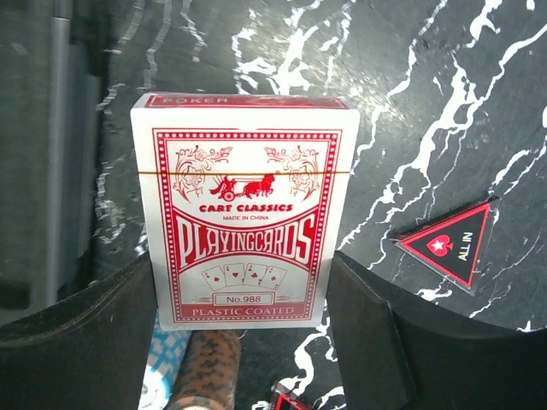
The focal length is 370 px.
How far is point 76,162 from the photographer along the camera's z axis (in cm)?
20.2

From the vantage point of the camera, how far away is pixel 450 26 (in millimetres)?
217

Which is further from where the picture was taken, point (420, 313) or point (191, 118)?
point (191, 118)

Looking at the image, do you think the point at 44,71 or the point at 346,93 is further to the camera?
the point at 346,93

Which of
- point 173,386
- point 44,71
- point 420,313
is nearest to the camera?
point 420,313

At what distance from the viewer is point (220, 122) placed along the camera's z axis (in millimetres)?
105

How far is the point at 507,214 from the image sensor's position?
25.2cm

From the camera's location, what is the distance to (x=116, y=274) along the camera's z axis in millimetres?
110

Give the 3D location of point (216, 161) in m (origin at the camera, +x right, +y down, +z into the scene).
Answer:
(-0.017, -0.013, 0.110)

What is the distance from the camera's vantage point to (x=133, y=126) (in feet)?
0.337

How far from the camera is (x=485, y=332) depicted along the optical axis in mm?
63

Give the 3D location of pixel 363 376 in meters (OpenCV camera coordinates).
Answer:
(0.023, 0.045, 0.098)

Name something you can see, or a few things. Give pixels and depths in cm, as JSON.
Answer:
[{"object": "red card deck", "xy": [244, 213], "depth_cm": 12.0}]

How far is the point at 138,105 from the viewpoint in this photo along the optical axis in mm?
104

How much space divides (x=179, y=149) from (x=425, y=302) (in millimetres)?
76

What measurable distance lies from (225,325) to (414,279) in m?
0.167

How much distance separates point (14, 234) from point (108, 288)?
16.4 centimetres

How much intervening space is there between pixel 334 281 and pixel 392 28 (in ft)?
0.531
